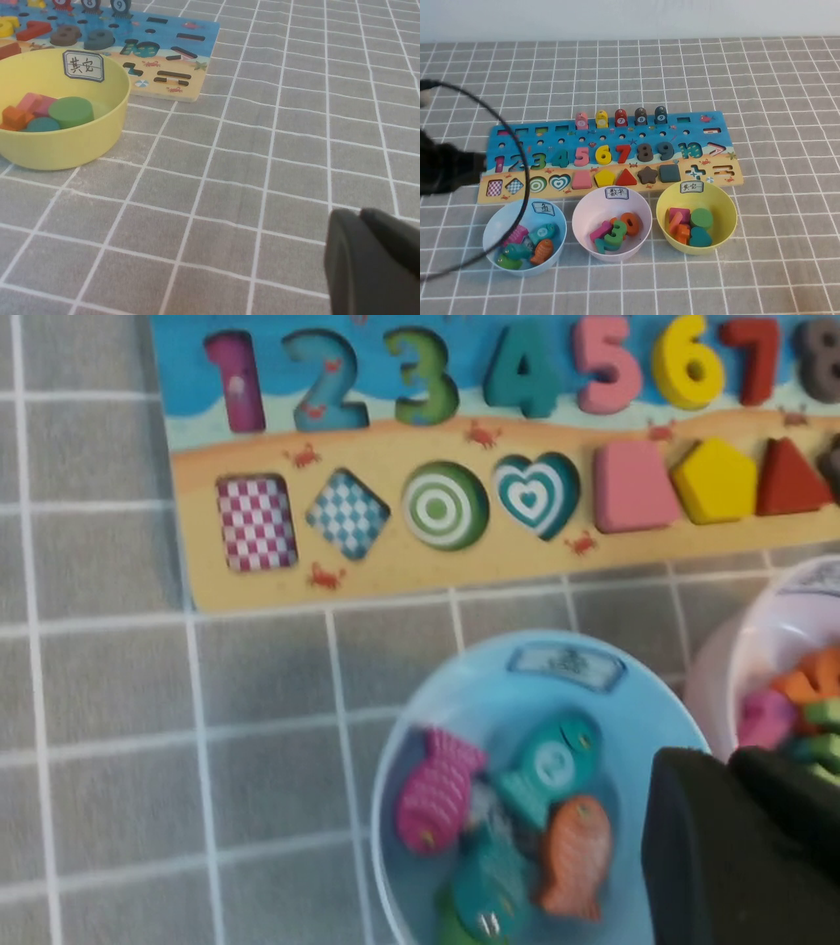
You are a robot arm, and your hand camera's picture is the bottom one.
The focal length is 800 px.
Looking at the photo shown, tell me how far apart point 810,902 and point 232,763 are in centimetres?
21.9

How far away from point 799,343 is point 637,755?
0.21 meters

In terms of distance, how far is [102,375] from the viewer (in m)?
0.28

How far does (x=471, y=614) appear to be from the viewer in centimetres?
30.1

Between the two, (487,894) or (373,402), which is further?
(373,402)

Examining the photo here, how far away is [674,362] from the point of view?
338 millimetres

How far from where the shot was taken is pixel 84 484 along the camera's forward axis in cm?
27.5

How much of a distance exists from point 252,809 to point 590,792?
12.1 centimetres

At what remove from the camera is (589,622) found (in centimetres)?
31.2

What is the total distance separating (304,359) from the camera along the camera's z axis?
0.991 feet

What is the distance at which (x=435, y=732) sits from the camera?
27.4 centimetres

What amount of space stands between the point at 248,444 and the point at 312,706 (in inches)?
3.83

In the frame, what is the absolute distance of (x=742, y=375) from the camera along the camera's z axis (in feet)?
1.17

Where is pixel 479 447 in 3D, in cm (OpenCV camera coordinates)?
(2.3, -7.5, 31.4)

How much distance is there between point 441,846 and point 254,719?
7.6cm

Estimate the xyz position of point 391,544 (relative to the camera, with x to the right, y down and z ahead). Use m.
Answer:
(-0.011, -0.035, 0.296)

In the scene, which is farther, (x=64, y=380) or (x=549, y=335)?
(x=549, y=335)

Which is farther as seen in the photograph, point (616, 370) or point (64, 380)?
point (616, 370)

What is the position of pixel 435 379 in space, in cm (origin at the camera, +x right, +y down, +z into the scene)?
(0.5, -10.2, 31.6)

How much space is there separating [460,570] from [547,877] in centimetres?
11.5

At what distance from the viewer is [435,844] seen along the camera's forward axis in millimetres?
267
